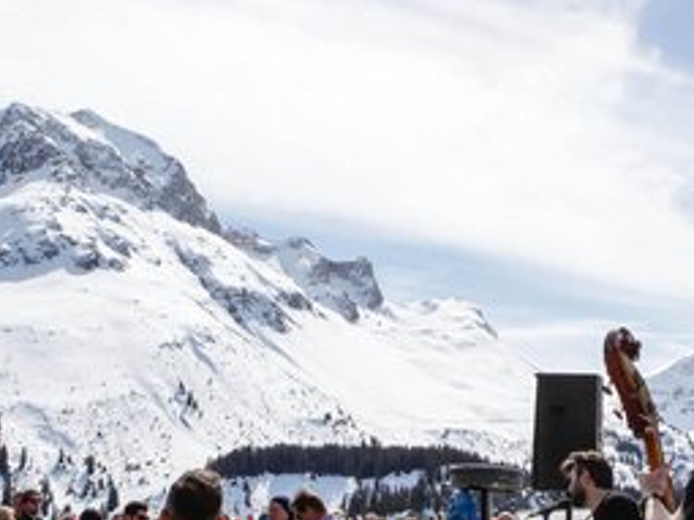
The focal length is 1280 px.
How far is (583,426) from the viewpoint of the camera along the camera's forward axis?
10683mm

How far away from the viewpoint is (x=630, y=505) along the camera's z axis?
5808 mm

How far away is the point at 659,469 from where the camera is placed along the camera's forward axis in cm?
481

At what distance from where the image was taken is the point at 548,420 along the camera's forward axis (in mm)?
10891

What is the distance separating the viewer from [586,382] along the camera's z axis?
1063cm

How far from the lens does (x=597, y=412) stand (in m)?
10.5
